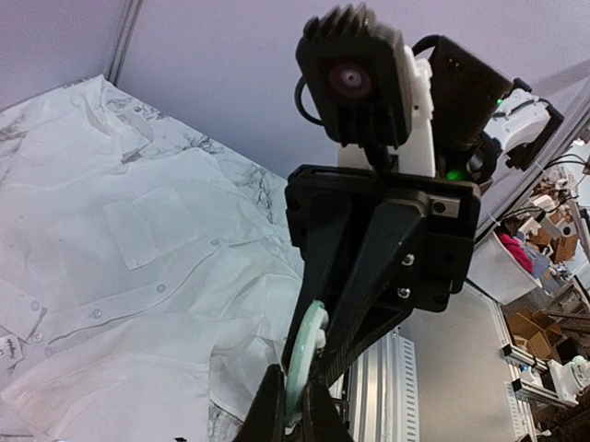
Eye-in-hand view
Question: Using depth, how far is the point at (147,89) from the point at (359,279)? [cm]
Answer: It comes to 77.4 centimeters.

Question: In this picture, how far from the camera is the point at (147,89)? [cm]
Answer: Close to 68.9 centimeters.

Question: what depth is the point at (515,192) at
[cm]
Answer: The point at (515,192) sits about 65.1 centimeters away.

